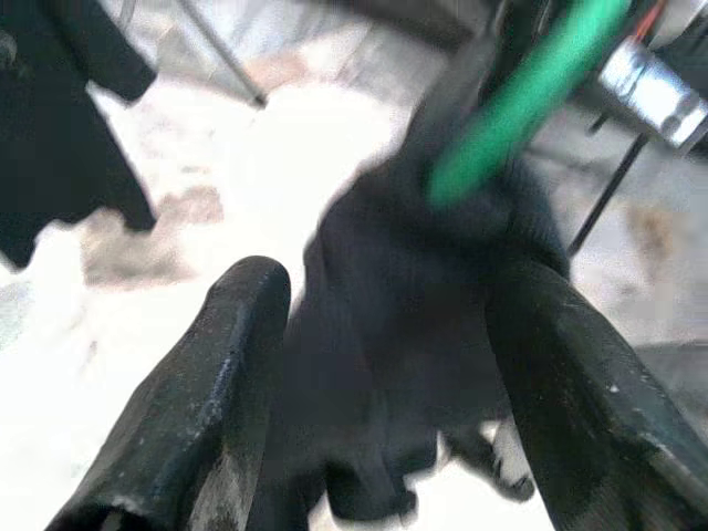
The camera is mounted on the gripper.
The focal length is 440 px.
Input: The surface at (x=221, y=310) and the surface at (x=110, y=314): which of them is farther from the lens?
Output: the surface at (x=110, y=314)
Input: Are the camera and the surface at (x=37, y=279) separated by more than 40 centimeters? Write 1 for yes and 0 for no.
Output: 1
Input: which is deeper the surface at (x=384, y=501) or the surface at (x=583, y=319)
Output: the surface at (x=384, y=501)
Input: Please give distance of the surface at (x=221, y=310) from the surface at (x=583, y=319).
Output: 5.8 centimeters
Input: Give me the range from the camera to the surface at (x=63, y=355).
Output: 80.0 centimeters
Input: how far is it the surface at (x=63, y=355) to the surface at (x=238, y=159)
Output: 53.4 centimeters
